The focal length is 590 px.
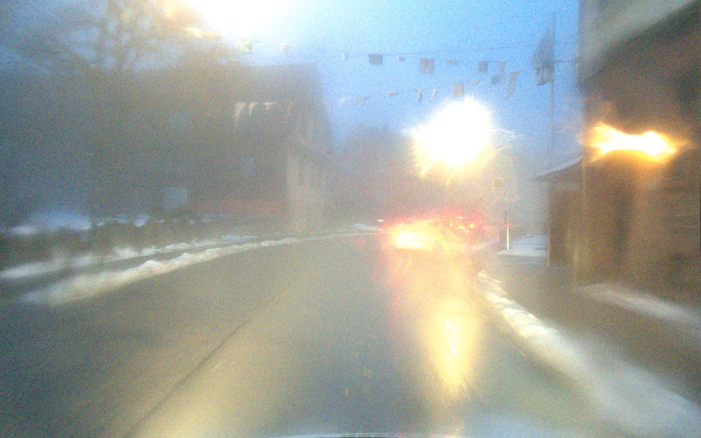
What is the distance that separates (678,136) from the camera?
36.0ft

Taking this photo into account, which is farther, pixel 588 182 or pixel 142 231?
pixel 142 231

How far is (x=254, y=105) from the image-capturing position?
20048 mm

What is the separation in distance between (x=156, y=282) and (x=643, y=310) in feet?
28.3

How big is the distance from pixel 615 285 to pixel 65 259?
1205 cm

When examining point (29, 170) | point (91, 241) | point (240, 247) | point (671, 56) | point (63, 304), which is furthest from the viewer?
point (240, 247)

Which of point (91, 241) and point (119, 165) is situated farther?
point (119, 165)

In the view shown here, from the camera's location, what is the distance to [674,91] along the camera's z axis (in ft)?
35.7

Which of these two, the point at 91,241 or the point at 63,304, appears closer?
the point at 63,304

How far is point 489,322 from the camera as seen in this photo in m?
8.71

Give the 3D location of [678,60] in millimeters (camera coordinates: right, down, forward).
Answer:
(5661, -2607, 10368)

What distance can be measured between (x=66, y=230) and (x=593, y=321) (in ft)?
37.7

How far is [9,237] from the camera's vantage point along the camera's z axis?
1161cm

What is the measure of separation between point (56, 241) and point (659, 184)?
42.1 ft

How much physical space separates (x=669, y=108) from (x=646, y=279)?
10.3 ft

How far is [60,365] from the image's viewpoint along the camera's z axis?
5584mm

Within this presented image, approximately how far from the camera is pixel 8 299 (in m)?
8.91

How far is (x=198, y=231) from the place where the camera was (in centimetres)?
2113

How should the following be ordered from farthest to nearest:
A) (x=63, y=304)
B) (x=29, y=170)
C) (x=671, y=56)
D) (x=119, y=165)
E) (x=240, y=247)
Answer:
(x=119, y=165) → (x=240, y=247) → (x=29, y=170) → (x=671, y=56) → (x=63, y=304)

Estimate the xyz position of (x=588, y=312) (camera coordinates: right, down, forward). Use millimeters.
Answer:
(3577, 1427, 9090)

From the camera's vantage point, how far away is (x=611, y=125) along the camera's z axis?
1323 centimetres

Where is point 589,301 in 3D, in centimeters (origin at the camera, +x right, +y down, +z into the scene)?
(409, 144, 1035)

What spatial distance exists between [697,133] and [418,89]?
27.4 ft
